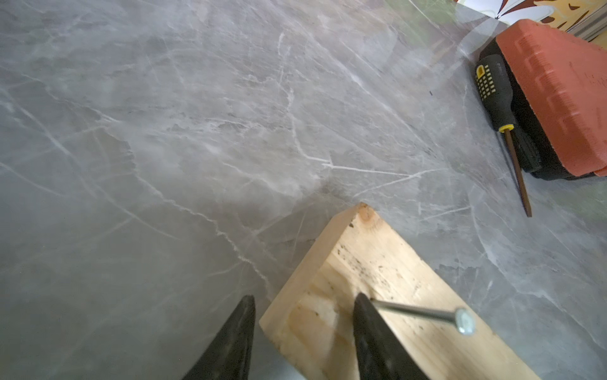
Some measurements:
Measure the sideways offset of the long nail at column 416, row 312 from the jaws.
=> 0.042 m to the right
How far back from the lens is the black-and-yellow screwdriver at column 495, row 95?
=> 0.259 m
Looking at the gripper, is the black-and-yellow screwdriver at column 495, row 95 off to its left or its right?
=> Right
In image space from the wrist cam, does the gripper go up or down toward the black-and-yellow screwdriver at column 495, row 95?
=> Up
